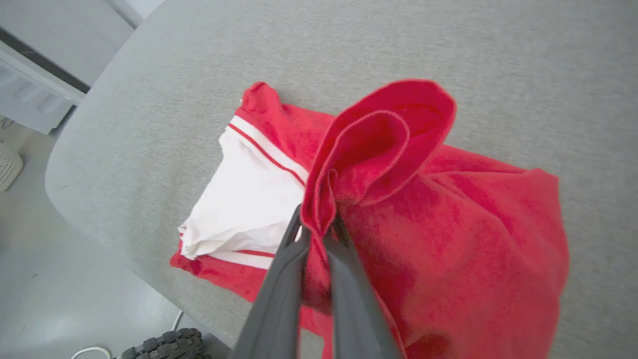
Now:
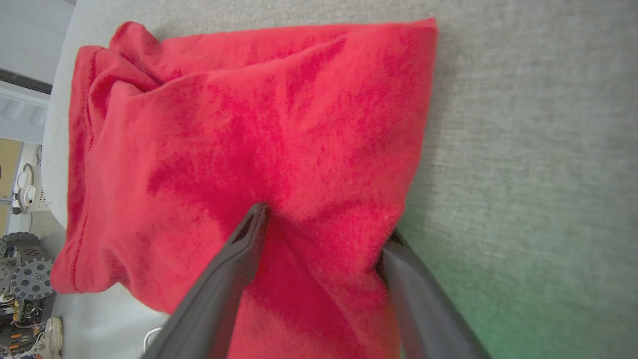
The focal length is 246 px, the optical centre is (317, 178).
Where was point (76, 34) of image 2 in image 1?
[169, 63]
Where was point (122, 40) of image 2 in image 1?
[259, 95]
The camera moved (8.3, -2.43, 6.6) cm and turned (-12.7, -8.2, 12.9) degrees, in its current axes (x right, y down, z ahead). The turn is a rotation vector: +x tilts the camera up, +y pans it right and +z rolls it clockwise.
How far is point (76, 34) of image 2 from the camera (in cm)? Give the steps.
In image 1: (169, 63)
Lens distortion: too large to triangulate
Depth: about 28.2 cm
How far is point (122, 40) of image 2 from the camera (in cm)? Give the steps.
In image 1: (259, 95)
Lens distortion: too large to triangulate
Depth: about 15.5 cm
